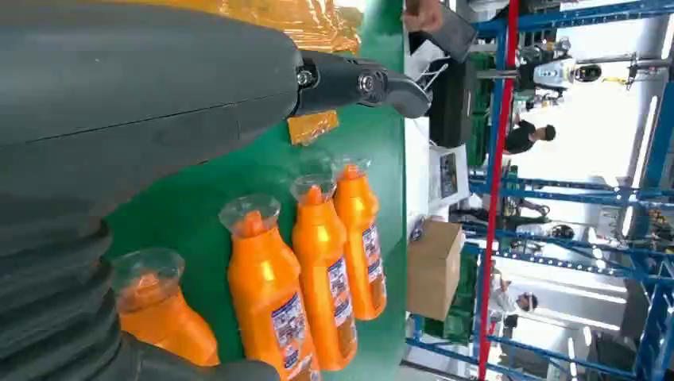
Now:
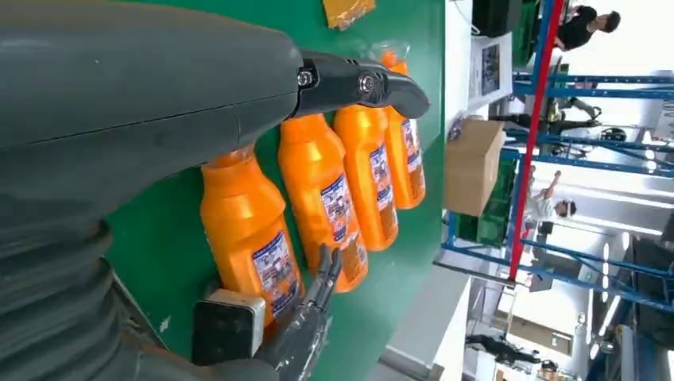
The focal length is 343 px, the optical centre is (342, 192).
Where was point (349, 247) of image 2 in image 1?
[301, 372]
